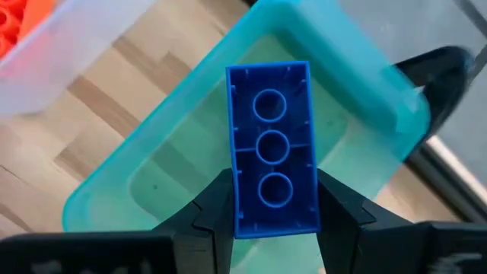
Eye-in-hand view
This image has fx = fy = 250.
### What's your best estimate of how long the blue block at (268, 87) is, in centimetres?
Roughly 6.3cm.

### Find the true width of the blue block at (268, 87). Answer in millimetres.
The blue block at (268, 87): about 30mm.

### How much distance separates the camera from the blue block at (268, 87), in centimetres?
I'd estimate 10.0cm.

